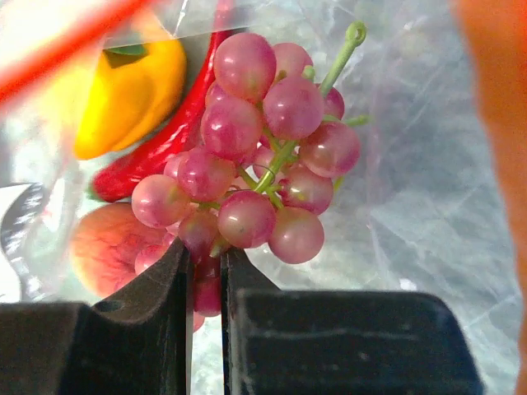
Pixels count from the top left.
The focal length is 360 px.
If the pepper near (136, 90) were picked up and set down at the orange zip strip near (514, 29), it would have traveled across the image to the right.
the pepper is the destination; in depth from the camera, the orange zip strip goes farther
